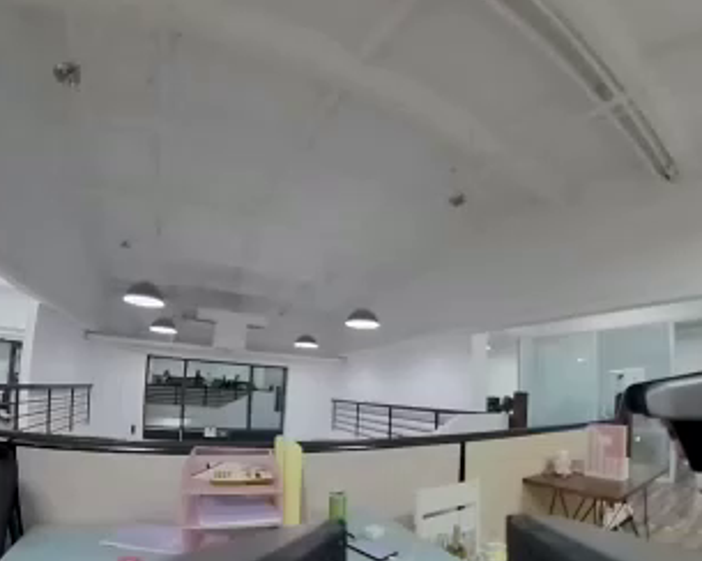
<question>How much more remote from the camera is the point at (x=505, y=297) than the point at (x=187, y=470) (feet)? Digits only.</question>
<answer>11.4</answer>
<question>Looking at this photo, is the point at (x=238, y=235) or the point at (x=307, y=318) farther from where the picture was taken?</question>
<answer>point at (x=307, y=318)</answer>
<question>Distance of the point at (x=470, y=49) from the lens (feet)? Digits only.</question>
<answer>7.6</answer>
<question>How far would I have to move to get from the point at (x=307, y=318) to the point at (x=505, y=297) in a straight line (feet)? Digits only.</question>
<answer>14.8</answer>
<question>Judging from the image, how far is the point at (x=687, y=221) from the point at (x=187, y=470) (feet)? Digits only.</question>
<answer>13.6</answer>
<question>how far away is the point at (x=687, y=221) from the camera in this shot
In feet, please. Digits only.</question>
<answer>8.0</answer>
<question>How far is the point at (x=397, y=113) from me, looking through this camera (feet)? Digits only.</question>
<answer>9.7</answer>
